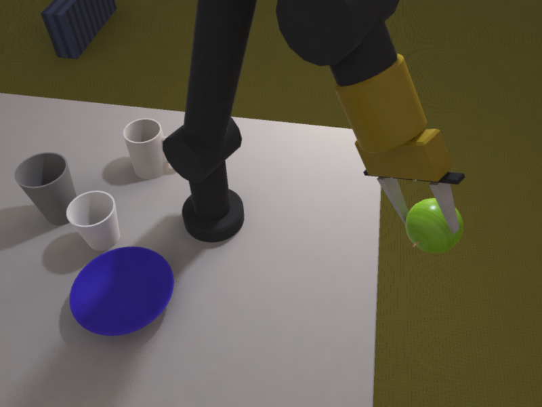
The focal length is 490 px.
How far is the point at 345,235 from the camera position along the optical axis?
34.52 inches

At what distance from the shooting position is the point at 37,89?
236.0 centimetres

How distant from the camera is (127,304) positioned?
2.577 feet

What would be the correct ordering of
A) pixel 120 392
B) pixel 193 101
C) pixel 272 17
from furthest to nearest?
pixel 272 17
pixel 120 392
pixel 193 101

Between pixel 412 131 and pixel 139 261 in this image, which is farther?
pixel 139 261

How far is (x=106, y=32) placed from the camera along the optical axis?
270.0 centimetres

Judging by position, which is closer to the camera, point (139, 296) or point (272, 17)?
point (139, 296)

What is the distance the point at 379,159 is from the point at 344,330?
323 mm

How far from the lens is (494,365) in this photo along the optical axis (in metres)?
1.44

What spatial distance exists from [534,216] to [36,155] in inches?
66.10

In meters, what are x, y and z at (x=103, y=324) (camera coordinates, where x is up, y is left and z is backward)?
(-0.186, 0.258, -0.755)

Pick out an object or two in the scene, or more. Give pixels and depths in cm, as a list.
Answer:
- cup (52, 192): 82.6 cm
- mug (148, 151): 92.0 cm
- bowl (121, 291): 80.1 cm

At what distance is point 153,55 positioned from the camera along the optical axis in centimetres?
254.2

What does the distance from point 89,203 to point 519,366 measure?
4.214 feet

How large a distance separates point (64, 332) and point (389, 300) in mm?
1088

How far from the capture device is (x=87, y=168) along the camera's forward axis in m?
1.00

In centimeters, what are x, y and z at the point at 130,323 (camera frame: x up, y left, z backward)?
(-18.6, 21.8, -75.9)

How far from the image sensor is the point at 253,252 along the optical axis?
0.85 meters
